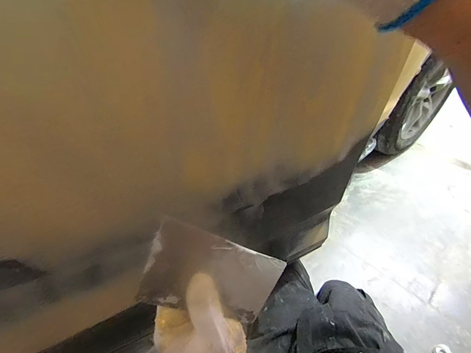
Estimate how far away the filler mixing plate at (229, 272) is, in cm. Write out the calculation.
Endpoints: (148, 255), (270, 293)
Actual size ≈ 11.8 cm
Apparent size = sqrt((270 - 148)^2 + (293 - 255)^2) = 128 px
Focal length ≈ 240 px
Distance from the camera = focal length * actual size / apparent size = 240 * 11.8 / 128 = 22.1 cm
